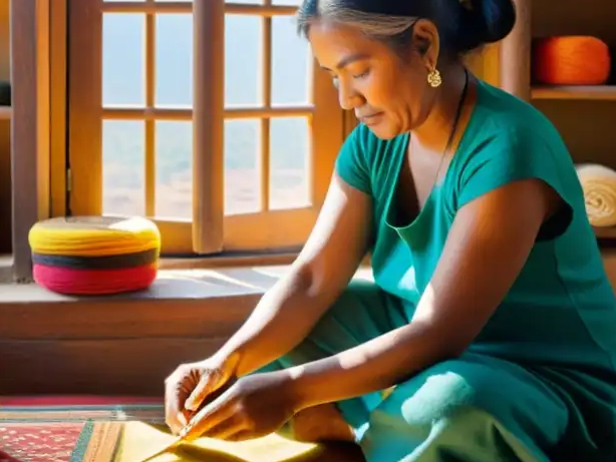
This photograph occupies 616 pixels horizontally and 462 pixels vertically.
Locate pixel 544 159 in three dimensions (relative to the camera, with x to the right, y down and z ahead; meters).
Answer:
(0.47, -0.14, 2.25)

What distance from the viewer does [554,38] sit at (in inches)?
136

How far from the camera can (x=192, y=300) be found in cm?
327

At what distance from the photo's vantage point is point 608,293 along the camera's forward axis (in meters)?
2.46

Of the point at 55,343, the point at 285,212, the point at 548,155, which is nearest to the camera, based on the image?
the point at 548,155

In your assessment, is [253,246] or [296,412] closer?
[296,412]

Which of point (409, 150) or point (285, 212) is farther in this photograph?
point (285, 212)

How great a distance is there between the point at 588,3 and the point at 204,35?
129 centimetres

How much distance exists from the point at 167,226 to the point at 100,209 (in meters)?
0.22

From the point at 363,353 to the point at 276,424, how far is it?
22cm

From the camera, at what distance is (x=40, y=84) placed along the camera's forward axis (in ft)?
11.4

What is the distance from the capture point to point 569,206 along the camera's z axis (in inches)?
91.0

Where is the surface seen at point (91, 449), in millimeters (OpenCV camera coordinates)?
(-488, 494, 2606)

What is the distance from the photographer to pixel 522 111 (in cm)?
235

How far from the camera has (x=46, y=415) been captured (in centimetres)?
292

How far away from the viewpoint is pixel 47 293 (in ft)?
10.9

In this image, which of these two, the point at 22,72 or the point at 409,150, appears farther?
the point at 22,72

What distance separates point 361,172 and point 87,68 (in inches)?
53.9

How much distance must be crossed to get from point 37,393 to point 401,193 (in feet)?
4.28

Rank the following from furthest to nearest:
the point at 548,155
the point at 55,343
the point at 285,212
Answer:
1. the point at 285,212
2. the point at 55,343
3. the point at 548,155

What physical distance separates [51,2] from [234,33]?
58 centimetres

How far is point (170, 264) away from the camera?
3.66 metres

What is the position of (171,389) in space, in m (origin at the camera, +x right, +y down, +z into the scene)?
(-0.28, 0.33, 2.37)
